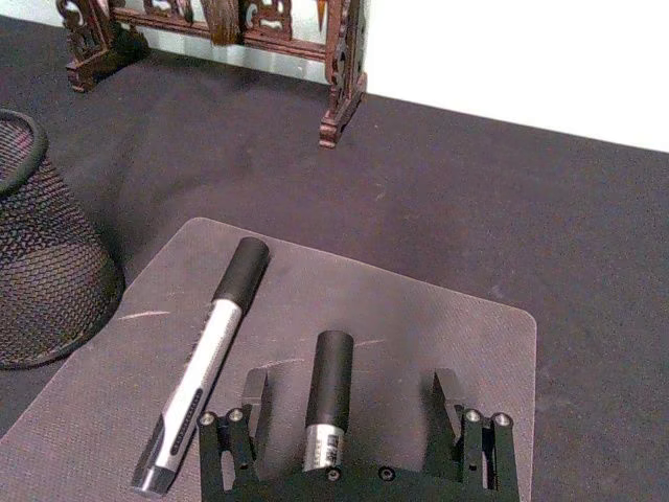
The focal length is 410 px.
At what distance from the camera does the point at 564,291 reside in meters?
0.25

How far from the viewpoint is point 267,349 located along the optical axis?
0.716 feet

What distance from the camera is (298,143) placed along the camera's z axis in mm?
348

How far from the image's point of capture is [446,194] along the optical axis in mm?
309

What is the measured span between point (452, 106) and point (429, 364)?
268 millimetres

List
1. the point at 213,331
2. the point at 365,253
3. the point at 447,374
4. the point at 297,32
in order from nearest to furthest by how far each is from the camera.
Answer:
the point at 447,374 → the point at 213,331 → the point at 365,253 → the point at 297,32

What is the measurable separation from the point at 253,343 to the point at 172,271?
0.07 meters

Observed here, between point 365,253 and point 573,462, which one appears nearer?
point 573,462

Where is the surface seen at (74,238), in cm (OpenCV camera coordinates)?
(-12.5, -0.6, 19.8)

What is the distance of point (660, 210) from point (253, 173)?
30.6cm

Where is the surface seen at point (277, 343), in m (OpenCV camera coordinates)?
(-0.029, 0.050, 0.221)

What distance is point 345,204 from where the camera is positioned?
29.8 cm

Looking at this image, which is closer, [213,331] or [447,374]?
[447,374]

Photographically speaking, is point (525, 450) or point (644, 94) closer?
point (525, 450)

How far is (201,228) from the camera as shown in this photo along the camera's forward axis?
27.9 centimetres

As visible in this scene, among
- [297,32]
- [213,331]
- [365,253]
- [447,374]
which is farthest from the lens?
[297,32]

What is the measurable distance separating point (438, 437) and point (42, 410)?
0.621ft

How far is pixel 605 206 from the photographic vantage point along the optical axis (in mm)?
303

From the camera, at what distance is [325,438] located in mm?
176

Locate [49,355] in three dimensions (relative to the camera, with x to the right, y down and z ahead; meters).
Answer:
(-0.144, 0.053, 0.208)

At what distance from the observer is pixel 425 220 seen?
289 millimetres

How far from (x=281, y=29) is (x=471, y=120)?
0.611ft

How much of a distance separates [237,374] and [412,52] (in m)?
0.31
